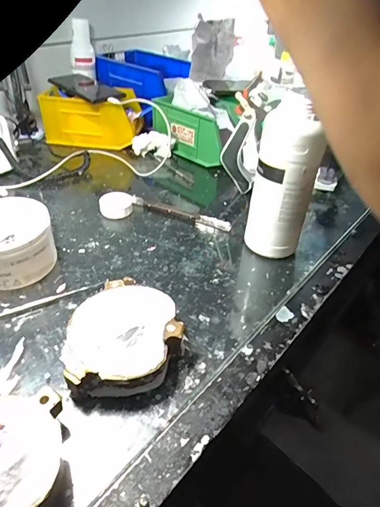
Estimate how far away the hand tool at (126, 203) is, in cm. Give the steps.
Opposite edges: (99, 207), (229, 222)
Physical span parallel to the image plane ≈ 18.5 cm
Apparent span = √((229 − 99)² + (222 − 207)²) = 131 px
Focal length ≈ 370 px
Distance from the camera = focal length × physical span ÷ apparent span = 370 × 18.5 ÷ 131 = 52.3 cm
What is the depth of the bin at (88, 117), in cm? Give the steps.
Opposite edges: (37, 98), (142, 128)
Physical span parallel to the image plane ≈ 20.5 cm
Apparent span = √((142 − 37)² + (128 − 98)²) = 109 px
Distance from the camera = focal length × physical span ÷ apparent span = 370 × 20.5 ÷ 109 = 69.6 cm
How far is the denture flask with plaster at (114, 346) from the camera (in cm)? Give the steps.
Opposite edges: (66, 336), (185, 336)
Physical span parallel to the image plane ≈ 10.8 cm
Apparent span = 185 − 66 = 119 px
Distance from the camera = focal length × physical span ÷ apparent span = 370 × 10.8 ÷ 119 = 33.6 cm
